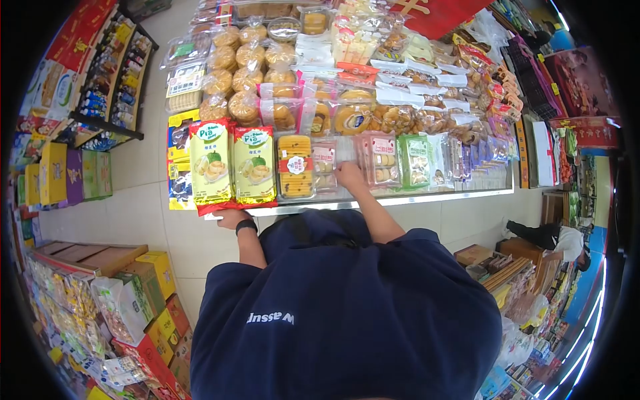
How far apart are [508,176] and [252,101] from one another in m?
1.385

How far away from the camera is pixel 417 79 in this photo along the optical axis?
0.561 metres

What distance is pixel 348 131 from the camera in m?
0.665

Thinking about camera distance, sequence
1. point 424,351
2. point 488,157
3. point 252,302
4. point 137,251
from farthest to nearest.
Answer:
point 137,251 → point 488,157 → point 252,302 → point 424,351

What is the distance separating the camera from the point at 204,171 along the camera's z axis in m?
0.450

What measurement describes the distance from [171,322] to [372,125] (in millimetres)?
1801

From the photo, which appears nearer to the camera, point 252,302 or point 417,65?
point 252,302

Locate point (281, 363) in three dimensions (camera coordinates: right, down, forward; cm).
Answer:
(-3.8, 16.7, 16.5)

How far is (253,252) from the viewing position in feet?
1.613

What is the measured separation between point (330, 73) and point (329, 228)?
1.508 feet

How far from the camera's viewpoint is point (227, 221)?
0.589 meters

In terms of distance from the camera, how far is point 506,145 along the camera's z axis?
63.2cm

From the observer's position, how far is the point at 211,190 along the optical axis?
46.3 centimetres

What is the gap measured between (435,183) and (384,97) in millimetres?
335

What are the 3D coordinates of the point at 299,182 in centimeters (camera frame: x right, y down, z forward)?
(-5.3, -6.6, 60.4)

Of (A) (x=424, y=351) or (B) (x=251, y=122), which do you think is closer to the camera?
(A) (x=424, y=351)

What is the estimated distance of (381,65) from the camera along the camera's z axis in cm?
52.7

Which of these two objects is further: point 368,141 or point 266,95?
point 368,141

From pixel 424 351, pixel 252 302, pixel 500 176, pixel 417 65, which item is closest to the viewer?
pixel 424 351

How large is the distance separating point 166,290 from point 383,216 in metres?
1.607

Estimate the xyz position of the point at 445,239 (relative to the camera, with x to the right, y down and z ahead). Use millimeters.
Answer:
(1197, 326, 1616)

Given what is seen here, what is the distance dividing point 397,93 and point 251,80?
1.494 ft

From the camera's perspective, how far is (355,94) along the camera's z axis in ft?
1.845
